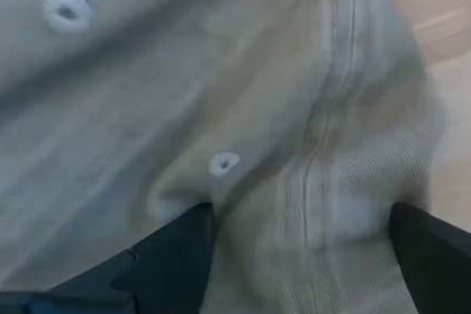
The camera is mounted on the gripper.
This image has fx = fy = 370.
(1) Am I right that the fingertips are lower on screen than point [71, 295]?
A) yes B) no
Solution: B
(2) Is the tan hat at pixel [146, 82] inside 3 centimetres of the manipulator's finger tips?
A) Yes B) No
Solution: B
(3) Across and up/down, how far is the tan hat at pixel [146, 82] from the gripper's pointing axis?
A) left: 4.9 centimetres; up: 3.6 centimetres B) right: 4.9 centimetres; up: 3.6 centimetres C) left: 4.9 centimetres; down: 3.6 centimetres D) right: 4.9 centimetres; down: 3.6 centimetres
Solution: A
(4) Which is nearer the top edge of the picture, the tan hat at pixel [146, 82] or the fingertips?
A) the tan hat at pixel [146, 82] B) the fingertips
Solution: A
